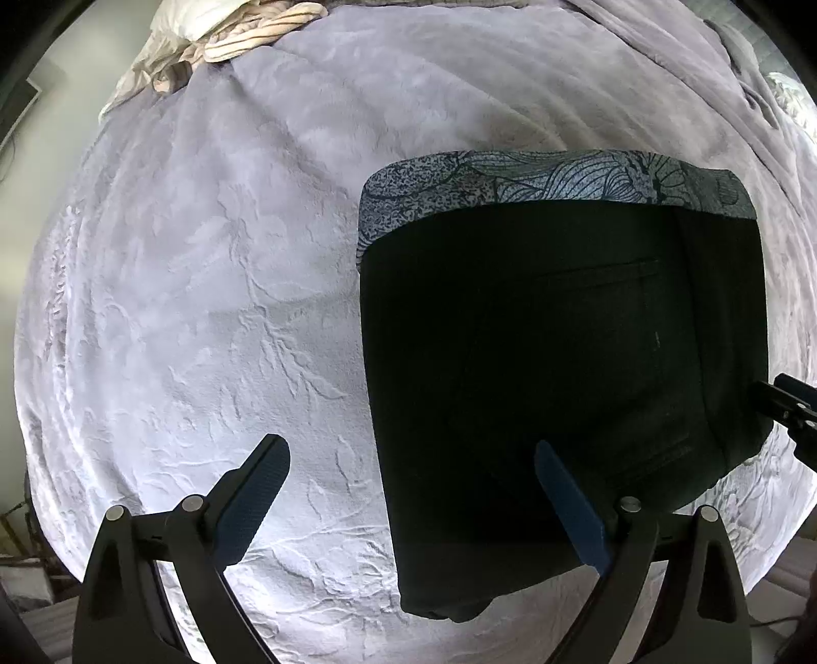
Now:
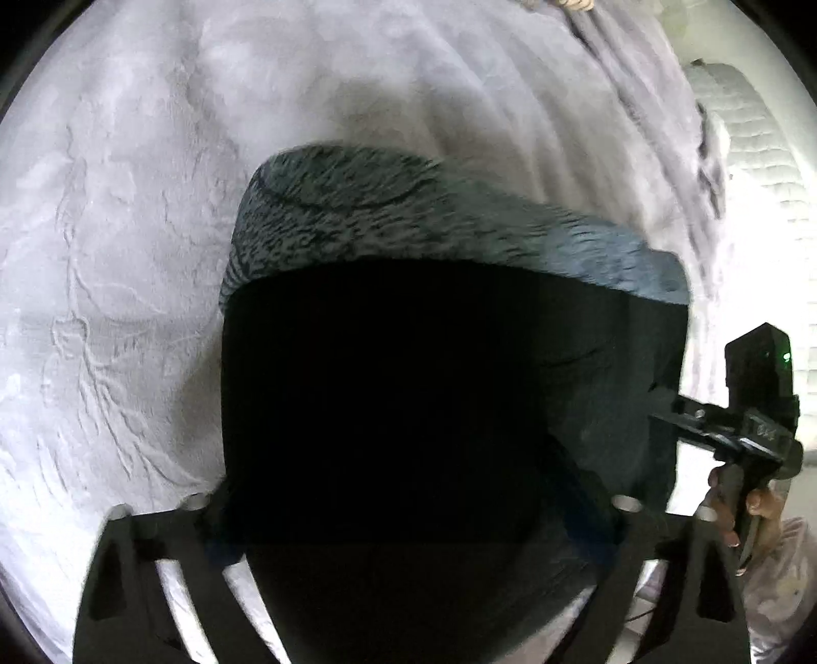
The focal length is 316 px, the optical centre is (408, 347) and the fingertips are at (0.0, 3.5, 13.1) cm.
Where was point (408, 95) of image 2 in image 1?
[444, 125]
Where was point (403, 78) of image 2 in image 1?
[437, 114]
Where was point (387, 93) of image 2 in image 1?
[429, 130]
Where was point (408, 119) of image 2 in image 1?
[448, 141]
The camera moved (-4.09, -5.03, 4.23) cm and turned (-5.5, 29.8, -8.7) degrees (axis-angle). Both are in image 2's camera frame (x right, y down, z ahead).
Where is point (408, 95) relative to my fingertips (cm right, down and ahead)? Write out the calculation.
In image 1: (444, 125)
Lens distortion: too large to triangulate
Depth ≈ 12.1 cm
Right of the camera ≈ 0.0 cm
Down from the camera ≈ -12.7 cm
From the fingertips = (right, down, depth) − fingertips = (0.0, -12.7, 12.1) − (0.0, 3.5, 13.1) = (0.0, -16.2, -1.0) cm
Between the fingers? no
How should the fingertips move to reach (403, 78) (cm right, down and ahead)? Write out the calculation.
In image 1: (437, 114)
Lens distortion: too large to triangulate
Depth ≈ 12.0 cm
Right of the camera ≈ -0.2 cm
Down from the camera ≈ -14.1 cm
From the fingertips = (right, down, depth) − fingertips = (-0.2, -14.1, 12.0) − (0.0, 3.5, 13.1) = (-0.2, -17.6, -1.1) cm
Between the fingers? no
